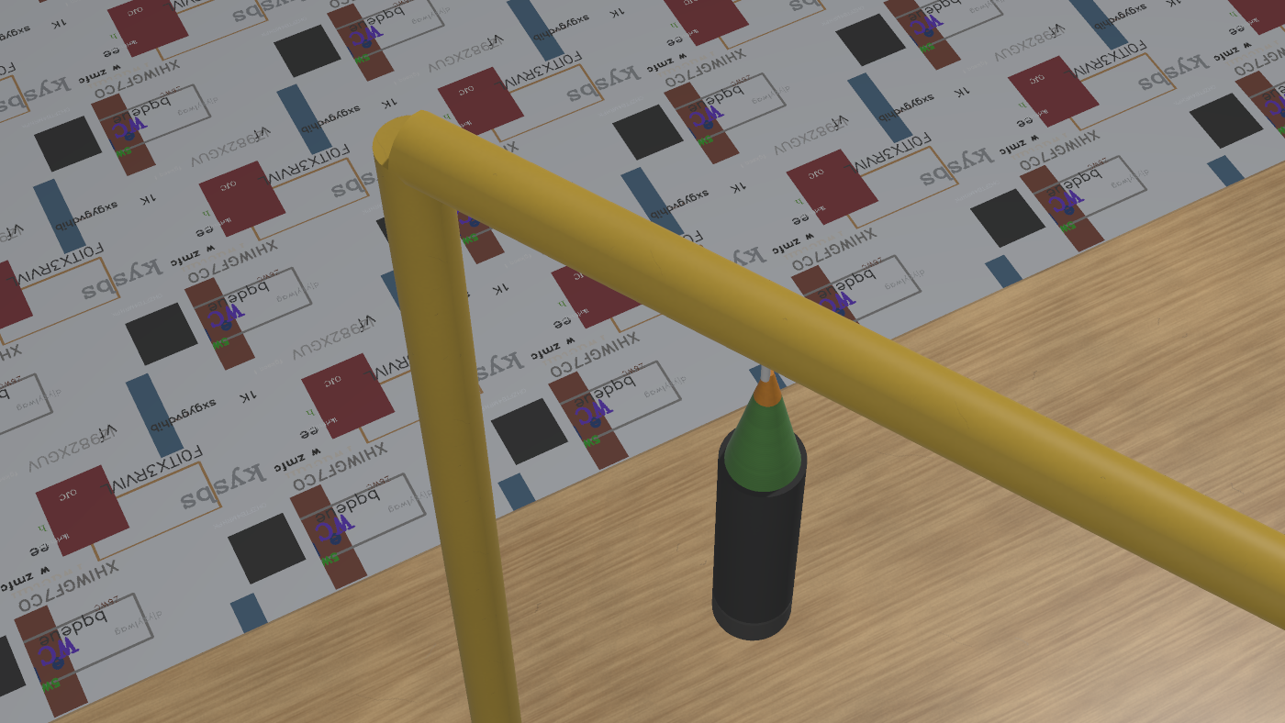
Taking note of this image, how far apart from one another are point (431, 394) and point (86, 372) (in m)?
1.52

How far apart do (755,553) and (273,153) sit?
1663mm

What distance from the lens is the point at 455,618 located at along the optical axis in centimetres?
51.8

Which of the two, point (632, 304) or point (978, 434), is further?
point (632, 304)

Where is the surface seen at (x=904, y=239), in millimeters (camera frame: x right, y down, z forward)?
(230, -108, 1958)

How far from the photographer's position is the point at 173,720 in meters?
0.82

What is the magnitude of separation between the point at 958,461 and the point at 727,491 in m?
0.06

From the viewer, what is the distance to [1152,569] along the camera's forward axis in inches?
33.38

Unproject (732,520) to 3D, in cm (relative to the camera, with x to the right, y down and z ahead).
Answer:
(1.6, 2.8, 39.9)

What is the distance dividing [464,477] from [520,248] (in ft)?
4.93

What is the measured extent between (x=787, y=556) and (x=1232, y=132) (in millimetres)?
1706

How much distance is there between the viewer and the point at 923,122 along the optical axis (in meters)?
2.03

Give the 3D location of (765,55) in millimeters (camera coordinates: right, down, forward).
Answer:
(115, -285, 2075)

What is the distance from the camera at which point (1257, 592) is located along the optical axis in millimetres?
326

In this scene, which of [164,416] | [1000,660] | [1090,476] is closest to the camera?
[1090,476]

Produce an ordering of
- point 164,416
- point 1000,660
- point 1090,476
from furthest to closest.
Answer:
point 164,416 > point 1000,660 > point 1090,476

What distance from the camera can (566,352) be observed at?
6.217ft

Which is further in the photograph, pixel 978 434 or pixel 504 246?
pixel 504 246

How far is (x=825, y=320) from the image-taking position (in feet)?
1.14

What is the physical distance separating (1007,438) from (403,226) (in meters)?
0.11

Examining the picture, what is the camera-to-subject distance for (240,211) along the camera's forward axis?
1.98 meters

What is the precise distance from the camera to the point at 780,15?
6.896 ft
